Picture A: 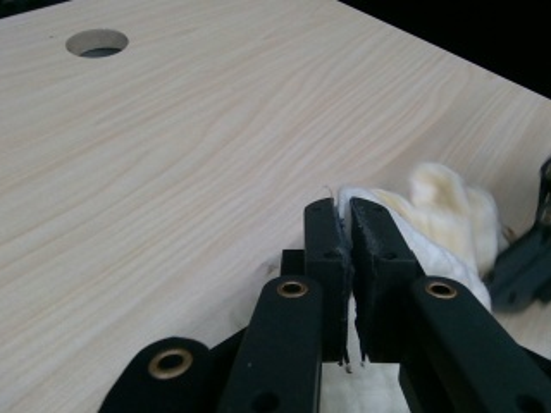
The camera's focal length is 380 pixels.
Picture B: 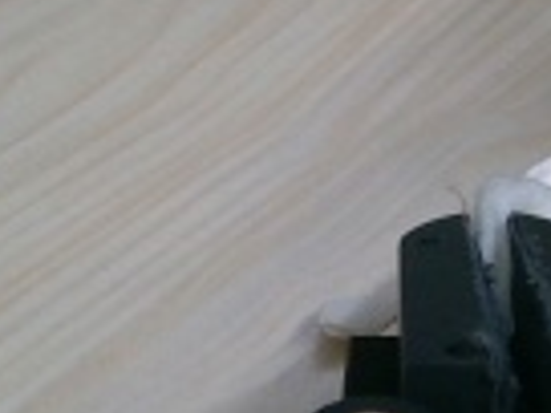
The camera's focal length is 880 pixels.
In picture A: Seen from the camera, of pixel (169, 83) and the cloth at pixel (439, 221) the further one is pixel (169, 83).
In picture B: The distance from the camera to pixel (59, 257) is 21.7 centimeters.
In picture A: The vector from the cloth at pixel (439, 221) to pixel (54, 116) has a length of 26.5 centimeters.
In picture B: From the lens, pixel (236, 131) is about 24.3 centimeters away.
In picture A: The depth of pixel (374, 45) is 36.8 centimeters.
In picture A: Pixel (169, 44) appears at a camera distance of 34.6 centimeters.
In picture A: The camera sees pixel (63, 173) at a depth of 24.4 centimeters.
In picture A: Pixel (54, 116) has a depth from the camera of 27.6 centimeters.
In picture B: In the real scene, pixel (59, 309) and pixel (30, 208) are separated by 3.1 centimeters, point to point.
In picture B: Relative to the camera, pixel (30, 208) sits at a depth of 22.6 centimeters.
